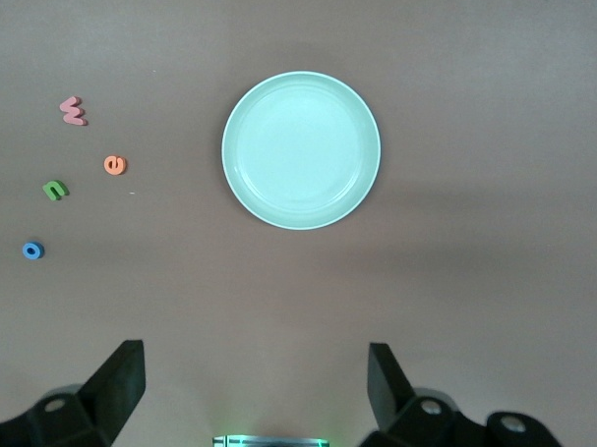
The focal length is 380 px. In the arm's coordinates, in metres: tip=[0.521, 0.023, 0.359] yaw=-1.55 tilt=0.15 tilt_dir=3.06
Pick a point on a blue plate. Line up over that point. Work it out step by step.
Blue plate: pixel (300, 149)
Where the gripper would land: (277, 188)
Gap right in the picture ≈ 0.030 m
Gap up in the picture ≈ 0.051 m
Picture right, in the arm's axes = (cos(yaw), sin(yaw)) = (cos(-1.55), sin(-1.55)) = (0.021, -1.000)
Picture up, in the arm's axes = (-sin(yaw), cos(yaw)) = (1.000, 0.021)
Move = gap right × picture right + gap up × picture up = 0.030 × (0.021, -1.000) + 0.051 × (1.000, 0.021) = (0.052, -0.029) m
Target = tip + move = (0.521, 0.023) + (0.052, -0.029) = (0.573, -0.006) m
Length of the move = √(0.052² + (-0.029)²) = 0.060 m
Lined up to begin with (within 0.02 m)? 0.060 ≥ 0.02, so no
